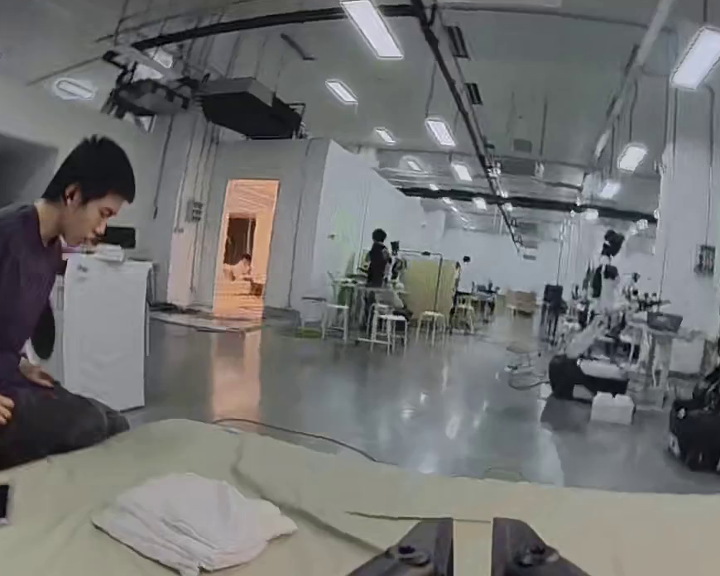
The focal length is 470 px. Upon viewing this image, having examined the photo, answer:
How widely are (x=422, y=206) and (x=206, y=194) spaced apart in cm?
358.5

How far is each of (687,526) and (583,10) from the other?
6495 millimetres

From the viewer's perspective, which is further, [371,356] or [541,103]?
[541,103]

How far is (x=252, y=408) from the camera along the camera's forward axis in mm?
2976

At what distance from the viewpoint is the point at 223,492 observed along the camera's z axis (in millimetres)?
713

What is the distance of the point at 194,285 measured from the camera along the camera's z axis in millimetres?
7531

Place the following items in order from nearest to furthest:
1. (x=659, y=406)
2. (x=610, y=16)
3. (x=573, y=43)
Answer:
(x=659, y=406) → (x=610, y=16) → (x=573, y=43)

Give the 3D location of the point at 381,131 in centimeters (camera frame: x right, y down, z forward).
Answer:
(29.1, -266.9, 777.9)

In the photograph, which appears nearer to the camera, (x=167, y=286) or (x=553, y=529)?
(x=553, y=529)

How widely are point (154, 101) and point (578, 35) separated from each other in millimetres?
6382

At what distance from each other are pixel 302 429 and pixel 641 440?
7.087 ft

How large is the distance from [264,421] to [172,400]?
718 millimetres

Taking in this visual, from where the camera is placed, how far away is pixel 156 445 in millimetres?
987

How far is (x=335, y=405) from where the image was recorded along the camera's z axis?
321.3 cm

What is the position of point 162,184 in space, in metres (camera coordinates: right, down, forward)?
(-3.269, -1.677, 7.287)

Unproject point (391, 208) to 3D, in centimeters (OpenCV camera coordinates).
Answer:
(48.2, -129.7, 765.9)

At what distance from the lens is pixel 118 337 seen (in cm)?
238.9

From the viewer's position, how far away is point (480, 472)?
6.949ft

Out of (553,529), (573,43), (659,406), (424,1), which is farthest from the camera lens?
(573,43)

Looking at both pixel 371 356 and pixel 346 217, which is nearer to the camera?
pixel 371 356

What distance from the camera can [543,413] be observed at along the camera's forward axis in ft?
10.619

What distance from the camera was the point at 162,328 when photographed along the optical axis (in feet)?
18.955

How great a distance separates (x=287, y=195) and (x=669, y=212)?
5.511 metres
